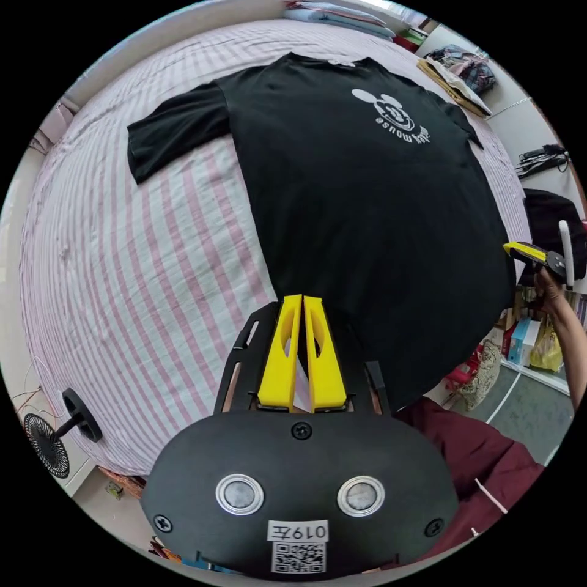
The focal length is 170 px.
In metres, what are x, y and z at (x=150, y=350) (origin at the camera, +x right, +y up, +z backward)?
(-0.242, -0.086, -0.218)

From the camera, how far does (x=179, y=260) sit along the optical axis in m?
0.211

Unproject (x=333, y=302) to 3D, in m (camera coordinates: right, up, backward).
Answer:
(0.052, -0.006, -0.234)

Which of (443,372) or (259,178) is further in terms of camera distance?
(443,372)

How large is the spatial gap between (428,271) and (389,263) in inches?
3.47

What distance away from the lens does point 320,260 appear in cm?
22.6

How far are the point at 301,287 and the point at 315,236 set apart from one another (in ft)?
0.231

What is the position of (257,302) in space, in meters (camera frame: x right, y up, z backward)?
(-0.053, -0.006, -0.234)

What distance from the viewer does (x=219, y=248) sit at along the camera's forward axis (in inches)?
8.60

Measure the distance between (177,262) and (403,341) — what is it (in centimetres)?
37.3

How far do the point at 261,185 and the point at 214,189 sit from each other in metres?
0.074

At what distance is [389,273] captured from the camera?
238 millimetres

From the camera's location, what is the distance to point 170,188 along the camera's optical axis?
0.199 meters

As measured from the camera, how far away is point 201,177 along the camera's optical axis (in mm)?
205

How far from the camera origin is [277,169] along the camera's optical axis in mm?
205

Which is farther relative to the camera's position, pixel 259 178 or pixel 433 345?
pixel 433 345

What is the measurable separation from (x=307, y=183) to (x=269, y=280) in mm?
148

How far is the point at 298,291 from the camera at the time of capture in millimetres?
226

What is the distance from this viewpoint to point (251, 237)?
22.3cm

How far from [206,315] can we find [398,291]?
0.953ft
